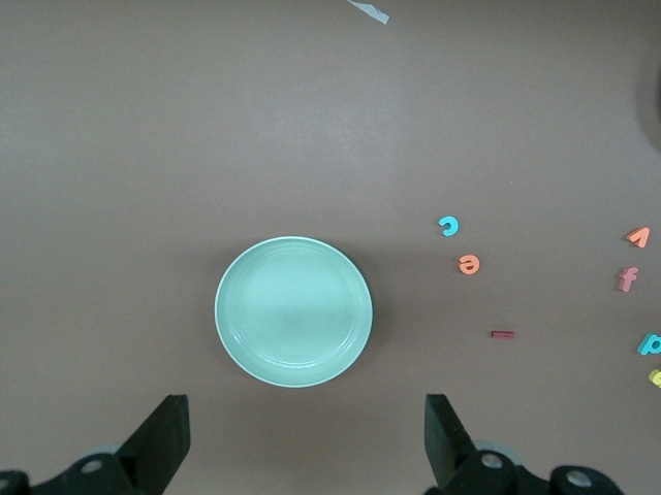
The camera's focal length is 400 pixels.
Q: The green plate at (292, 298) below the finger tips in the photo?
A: No
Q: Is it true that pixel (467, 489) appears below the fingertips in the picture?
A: Yes
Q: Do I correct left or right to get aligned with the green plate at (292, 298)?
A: Left
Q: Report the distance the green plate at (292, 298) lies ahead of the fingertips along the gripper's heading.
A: 355 mm
